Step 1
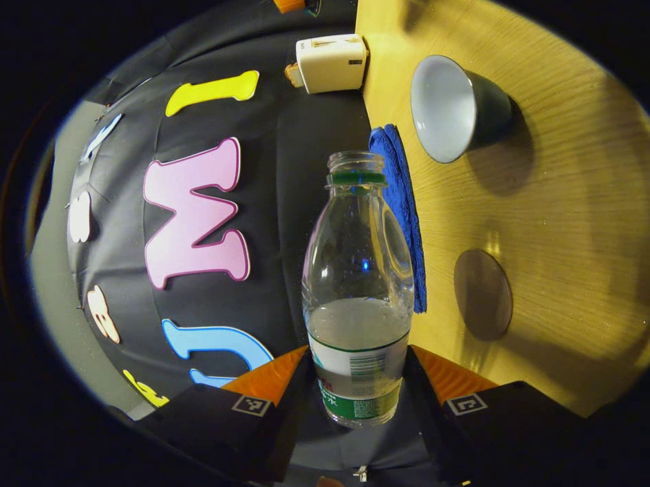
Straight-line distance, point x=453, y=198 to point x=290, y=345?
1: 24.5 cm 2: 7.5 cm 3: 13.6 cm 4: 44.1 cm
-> 4
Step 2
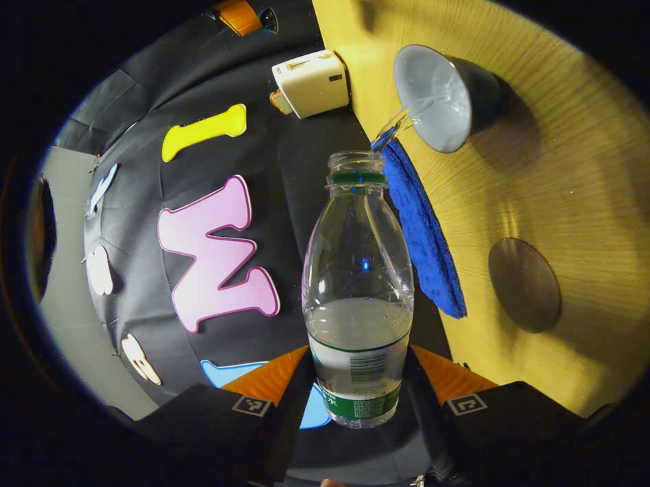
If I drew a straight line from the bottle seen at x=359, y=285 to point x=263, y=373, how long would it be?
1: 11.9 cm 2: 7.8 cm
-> 2
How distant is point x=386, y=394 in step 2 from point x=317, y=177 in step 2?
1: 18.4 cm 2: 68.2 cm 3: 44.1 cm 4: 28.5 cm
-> 3
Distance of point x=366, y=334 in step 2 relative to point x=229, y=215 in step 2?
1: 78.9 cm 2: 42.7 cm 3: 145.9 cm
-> 2
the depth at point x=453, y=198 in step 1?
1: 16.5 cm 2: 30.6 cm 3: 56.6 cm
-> 1
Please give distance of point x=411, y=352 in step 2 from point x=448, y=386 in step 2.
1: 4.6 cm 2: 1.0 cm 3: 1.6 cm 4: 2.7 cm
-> 1
